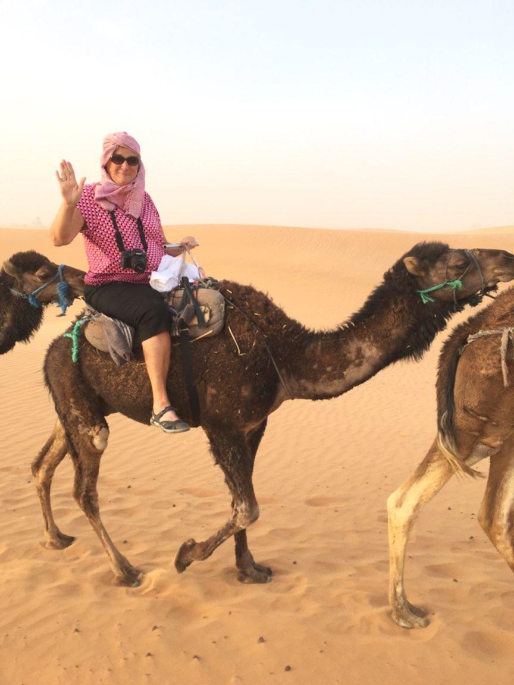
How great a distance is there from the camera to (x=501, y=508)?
3.88 meters

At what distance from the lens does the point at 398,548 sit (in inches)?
153

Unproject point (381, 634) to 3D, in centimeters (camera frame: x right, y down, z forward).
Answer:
(80, 187, 378)

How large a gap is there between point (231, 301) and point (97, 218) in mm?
1099

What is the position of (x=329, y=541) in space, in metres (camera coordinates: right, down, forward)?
(0.70, 1.92, 5.68)

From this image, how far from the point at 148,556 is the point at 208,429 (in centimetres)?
182

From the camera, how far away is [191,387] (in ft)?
13.4

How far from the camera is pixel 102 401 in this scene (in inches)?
189

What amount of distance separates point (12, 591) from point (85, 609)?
73 cm

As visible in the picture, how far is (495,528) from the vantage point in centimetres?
390

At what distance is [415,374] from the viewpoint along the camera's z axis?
15.3 m

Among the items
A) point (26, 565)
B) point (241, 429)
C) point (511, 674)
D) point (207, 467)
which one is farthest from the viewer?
point (207, 467)

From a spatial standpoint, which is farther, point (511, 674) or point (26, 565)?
point (26, 565)

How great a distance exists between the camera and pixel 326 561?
5145 mm

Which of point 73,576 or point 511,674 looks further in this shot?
point 73,576

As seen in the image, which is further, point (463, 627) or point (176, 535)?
point (176, 535)

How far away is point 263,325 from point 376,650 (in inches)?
85.9

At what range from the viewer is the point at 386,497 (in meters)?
6.97

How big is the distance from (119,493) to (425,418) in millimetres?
6260

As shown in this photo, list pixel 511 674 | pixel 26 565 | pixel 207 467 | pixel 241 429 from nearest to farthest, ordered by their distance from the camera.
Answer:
pixel 511 674 → pixel 241 429 → pixel 26 565 → pixel 207 467

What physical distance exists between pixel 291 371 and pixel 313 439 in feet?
19.6

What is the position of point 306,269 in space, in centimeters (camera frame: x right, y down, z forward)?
(263, -390, 3150)

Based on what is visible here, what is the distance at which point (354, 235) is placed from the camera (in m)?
43.0
